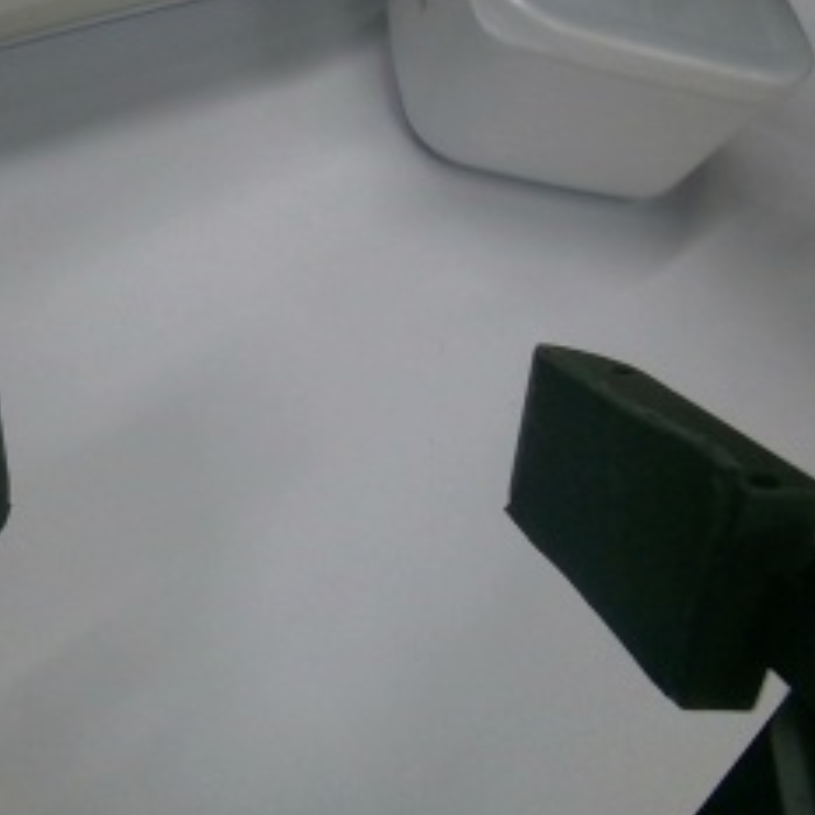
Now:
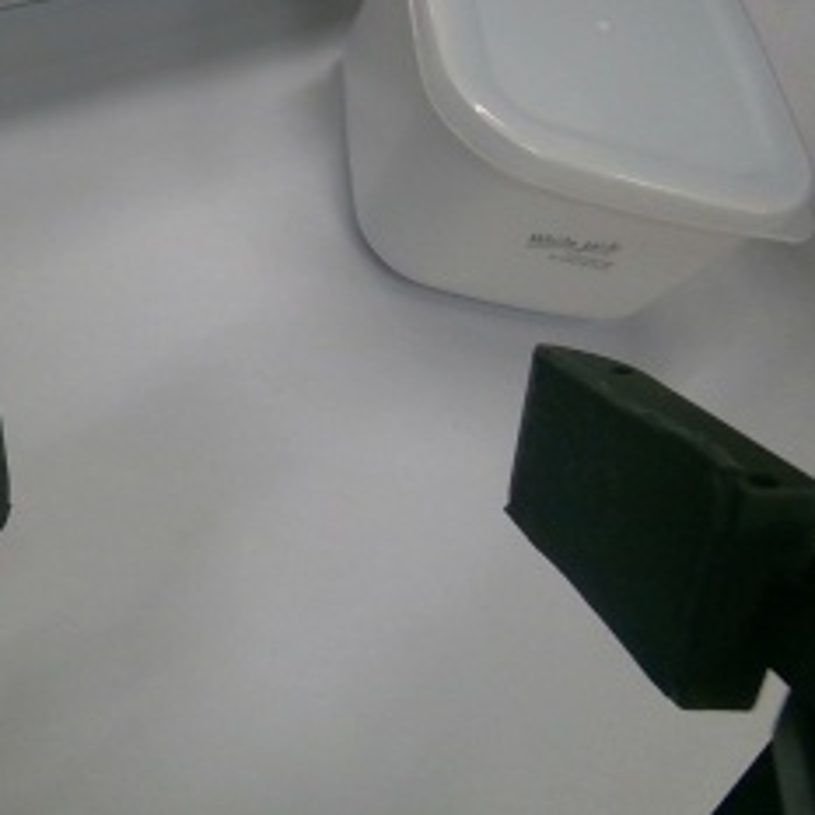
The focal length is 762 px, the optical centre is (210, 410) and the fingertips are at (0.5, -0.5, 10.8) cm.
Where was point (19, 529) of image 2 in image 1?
[22, 535]
